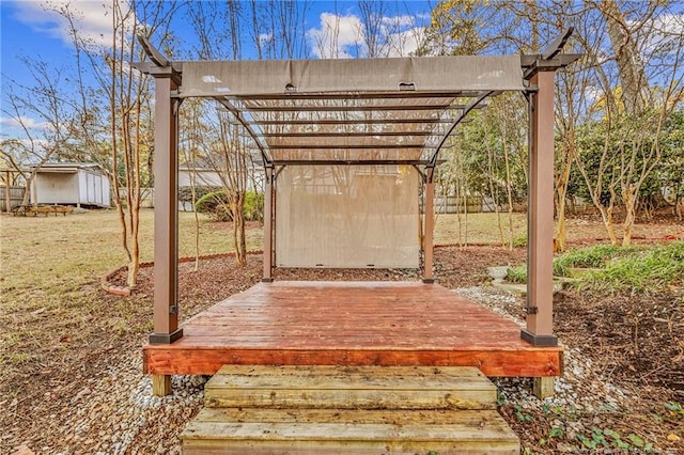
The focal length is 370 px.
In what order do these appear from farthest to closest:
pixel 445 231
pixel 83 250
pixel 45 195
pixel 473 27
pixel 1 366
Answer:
pixel 45 195 → pixel 445 231 → pixel 83 250 → pixel 473 27 → pixel 1 366

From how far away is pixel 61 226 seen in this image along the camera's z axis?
436 inches

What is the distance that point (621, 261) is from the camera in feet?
16.2

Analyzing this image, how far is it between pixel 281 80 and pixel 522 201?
12.8 metres

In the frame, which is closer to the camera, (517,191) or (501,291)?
(501,291)

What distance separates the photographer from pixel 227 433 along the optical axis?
1.86 m

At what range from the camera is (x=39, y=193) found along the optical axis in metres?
16.8

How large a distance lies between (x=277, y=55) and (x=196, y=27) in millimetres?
1265

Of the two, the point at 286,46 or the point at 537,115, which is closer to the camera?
the point at 537,115

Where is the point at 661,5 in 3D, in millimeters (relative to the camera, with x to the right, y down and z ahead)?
(4539, -3155, 5281)

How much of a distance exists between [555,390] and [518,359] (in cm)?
45

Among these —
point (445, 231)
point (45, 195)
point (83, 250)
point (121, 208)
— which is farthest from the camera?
point (45, 195)

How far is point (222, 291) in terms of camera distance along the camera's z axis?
5230 mm

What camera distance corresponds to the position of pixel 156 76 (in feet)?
8.09

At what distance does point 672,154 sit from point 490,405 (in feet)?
33.1

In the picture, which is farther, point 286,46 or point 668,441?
point 286,46

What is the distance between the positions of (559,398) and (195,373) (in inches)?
95.8

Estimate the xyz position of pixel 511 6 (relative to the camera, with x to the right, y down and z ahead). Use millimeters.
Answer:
(2663, -3470, 5836)

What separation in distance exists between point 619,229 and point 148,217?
597 inches

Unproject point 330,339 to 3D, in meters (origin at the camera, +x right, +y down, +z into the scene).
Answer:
(-0.08, 0.78, 2.61)

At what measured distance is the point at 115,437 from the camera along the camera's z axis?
2199mm

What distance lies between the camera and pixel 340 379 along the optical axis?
7.34ft

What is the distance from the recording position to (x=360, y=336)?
8.72 ft
